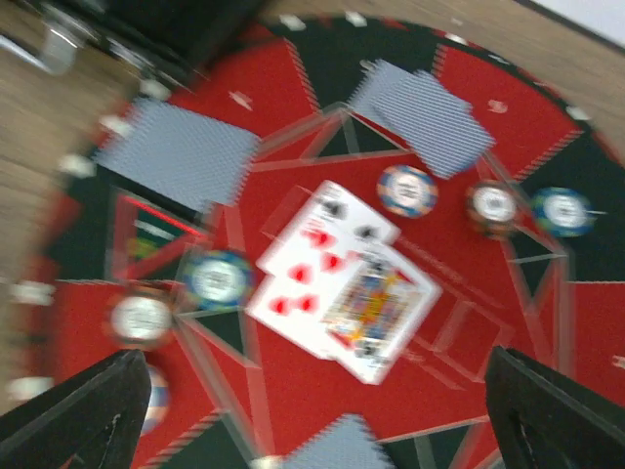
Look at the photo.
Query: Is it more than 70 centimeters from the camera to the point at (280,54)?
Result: no
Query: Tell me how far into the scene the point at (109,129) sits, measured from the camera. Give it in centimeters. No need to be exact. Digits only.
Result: 27
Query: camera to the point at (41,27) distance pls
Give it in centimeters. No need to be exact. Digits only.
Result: 29
